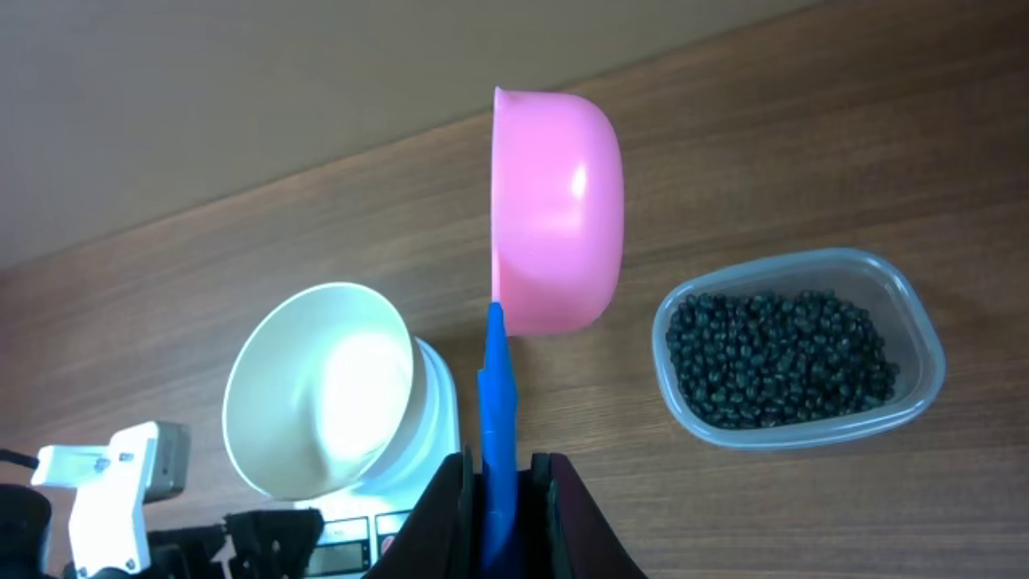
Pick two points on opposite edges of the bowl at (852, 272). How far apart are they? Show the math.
Real size ≈ 12.2 cm
Edges: (782, 256), (813, 443)
Apparent size = sqrt((813 - 782)^2 + (443 - 256)^2) = 190 px
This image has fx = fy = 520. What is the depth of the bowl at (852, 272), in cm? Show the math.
Depth = focal length * real size / apparent size = 520 * 12.2 / 190 = 33.4 cm
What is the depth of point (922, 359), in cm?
31.0
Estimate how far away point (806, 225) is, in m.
0.43
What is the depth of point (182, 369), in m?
0.58
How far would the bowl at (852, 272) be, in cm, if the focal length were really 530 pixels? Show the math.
Depth = focal length * real size / apparent size = 530 * 12.2 / 190 = 34.0 cm
